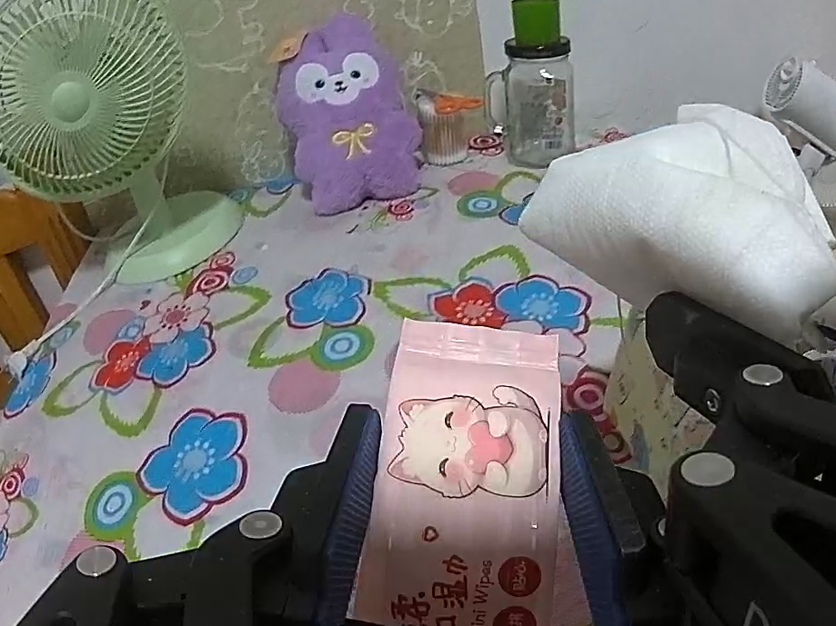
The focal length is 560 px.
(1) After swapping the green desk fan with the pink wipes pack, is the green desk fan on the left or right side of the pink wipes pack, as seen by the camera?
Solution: Right.
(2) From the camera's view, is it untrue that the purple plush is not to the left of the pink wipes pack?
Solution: Yes.
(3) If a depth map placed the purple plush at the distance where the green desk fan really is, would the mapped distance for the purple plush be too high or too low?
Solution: Too low.
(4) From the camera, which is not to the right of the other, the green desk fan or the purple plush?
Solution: The green desk fan.
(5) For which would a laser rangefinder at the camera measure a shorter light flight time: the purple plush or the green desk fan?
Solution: The green desk fan.
